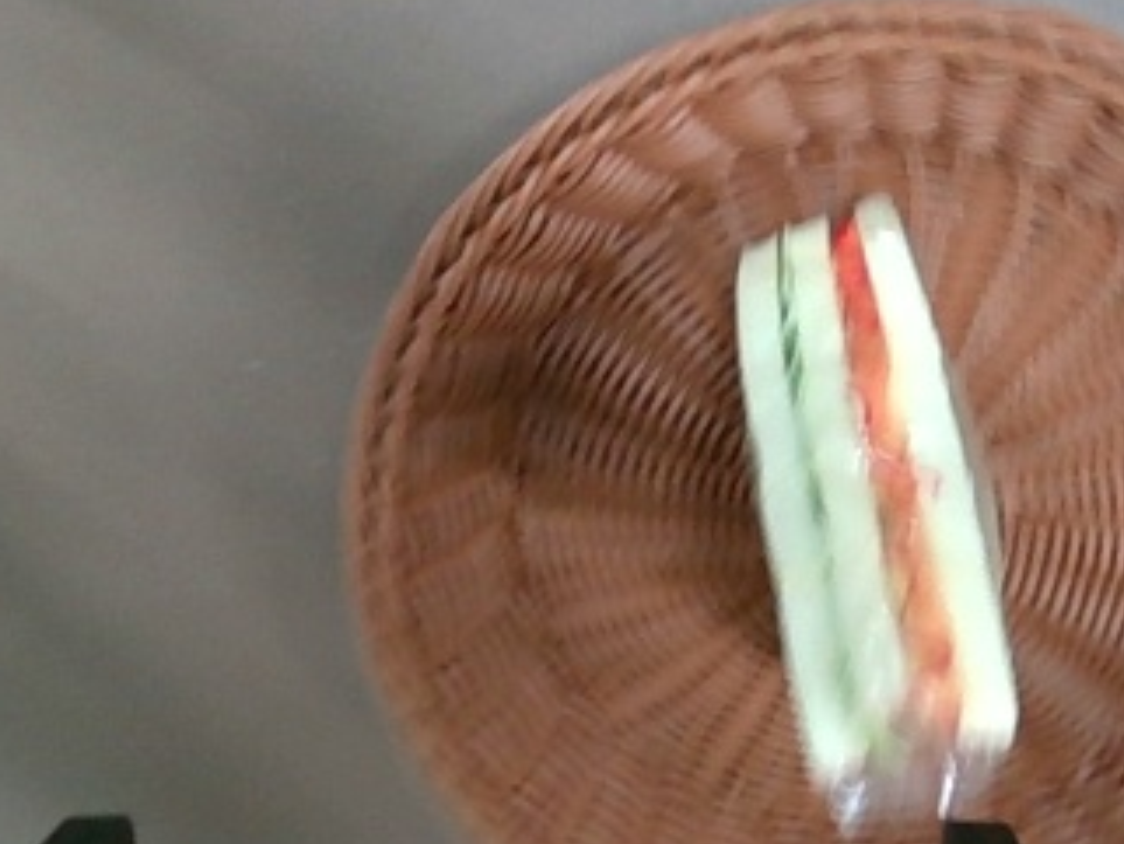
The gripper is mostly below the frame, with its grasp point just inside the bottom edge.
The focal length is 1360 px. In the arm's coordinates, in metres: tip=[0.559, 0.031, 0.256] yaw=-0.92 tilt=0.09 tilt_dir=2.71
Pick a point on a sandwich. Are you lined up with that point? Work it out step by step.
Sandwich: at (880, 509)
Going straight down, the gripper lands at: (671, 408)
Error right in the picture ≈ 0.054 m
Error up in the picture ≈ -0.006 m
Picture right, in the arm's axes = (cos(yaw), sin(yaw)) = (cos(-0.92), sin(-0.92)) = (0.606, -0.796)
Picture up, in the arm's axes = (-sin(yaw), cos(yaw)) = (0.796, 0.606)
Move = error right · picture right + error up · picture up = 0.054 · (0.606, -0.796) + (-0.006) · (0.796, 0.606) = (0.028, -0.047) m
Target = tip + move = (0.559, 0.031) + (0.028, -0.047) = (0.587, -0.016) m
Distance to move = √(0.028² + (-0.047)²) = 0.055 m
Lined up (within 0.02 m)? 0.055 ≥ 0.02, so no
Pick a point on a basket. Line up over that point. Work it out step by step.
Basket: at (576, 558)
Going straight down, the gripper lands at: (671, 408)
Error right in the picture ≈ -0.029 m
Error up in the picture ≈ -0.048 m
Picture right, in the arm's axes = (cos(yaw), sin(yaw)) = (cos(-0.92), sin(-0.92)) = (0.606, -0.796)
Picture up, in the arm's axes = (-sin(yaw), cos(yaw)) = (0.796, 0.606)
Move = error right · picture right + error up · picture up = -0.029 · (0.606, -0.796) + (-0.048) · (0.796, 0.606) = (-0.056, -0.006) m
Target = tip + move = (0.559, 0.031) + (-0.056, -0.006) = (0.503, 0.025) m
Distance to move = √((-0.056)² + (-0.006)²) = 0.056 m
Already lined up (within 0.02 m)? 0.056 ≥ 0.02, so no
